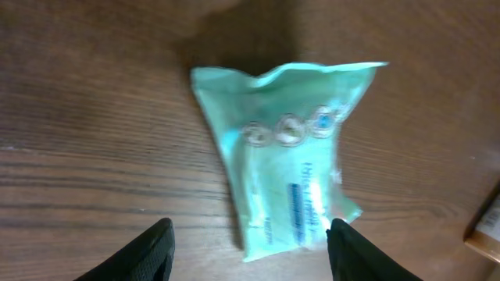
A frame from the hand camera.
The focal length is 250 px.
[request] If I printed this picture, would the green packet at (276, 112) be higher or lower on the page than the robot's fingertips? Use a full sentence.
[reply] In the picture, the green packet at (276, 112) appears higher than the robot's fingertips.
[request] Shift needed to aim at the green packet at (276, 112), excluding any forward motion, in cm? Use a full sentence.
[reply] To aim the arm at the green packet, jog it 1.4 cm right and 3.3 cm up.
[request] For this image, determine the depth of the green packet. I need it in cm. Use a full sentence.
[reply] The green packet sits 11.9 cm from the camera.
